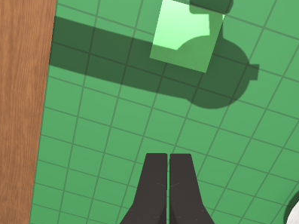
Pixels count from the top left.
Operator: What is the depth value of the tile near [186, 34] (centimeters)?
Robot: 32.9 cm
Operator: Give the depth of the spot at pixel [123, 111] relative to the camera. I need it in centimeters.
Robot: 40.4 cm
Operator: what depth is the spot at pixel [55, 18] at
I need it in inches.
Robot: 13.9 in
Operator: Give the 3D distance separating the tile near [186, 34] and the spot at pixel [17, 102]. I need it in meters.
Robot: 1.443 m
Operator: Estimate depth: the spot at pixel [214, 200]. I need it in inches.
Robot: 18.1 in
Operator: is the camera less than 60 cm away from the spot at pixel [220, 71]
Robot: yes
